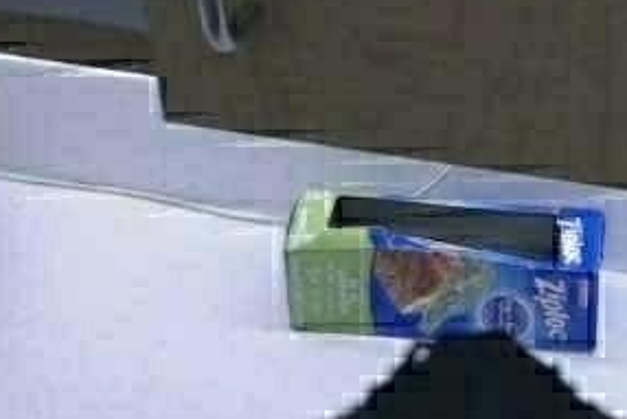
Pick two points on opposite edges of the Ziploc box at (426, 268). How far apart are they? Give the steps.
True size ≈ 16.7 cm
Edge pixels: (285, 258), (597, 280)
Apparent size = √((597 - 285)² + (280 - 258)²) = 313 px
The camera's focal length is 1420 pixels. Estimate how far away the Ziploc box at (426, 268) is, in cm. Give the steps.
Distance = focal length × true size / apparent size = 1420 × 16.7 / 313 = 75.8 cm
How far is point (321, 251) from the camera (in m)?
0.749
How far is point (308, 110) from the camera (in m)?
0.417
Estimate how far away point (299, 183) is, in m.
0.823
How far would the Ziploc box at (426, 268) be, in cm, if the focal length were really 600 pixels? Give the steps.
Distance = focal length × true size / apparent size = 600 × 16.7 / 313 = 32.0 cm
